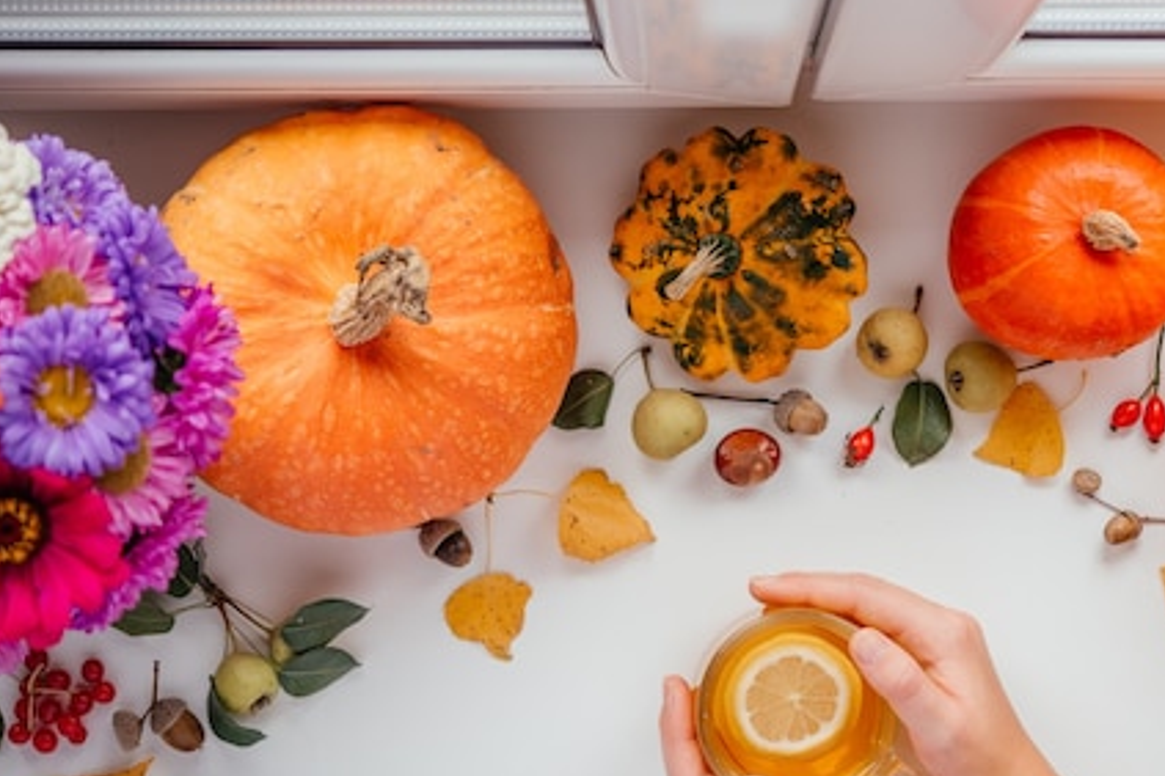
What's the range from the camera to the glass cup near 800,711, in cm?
112.3 centimetres.

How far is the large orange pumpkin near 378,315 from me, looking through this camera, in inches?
39.2 inches.

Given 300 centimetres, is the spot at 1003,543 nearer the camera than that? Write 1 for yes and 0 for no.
1

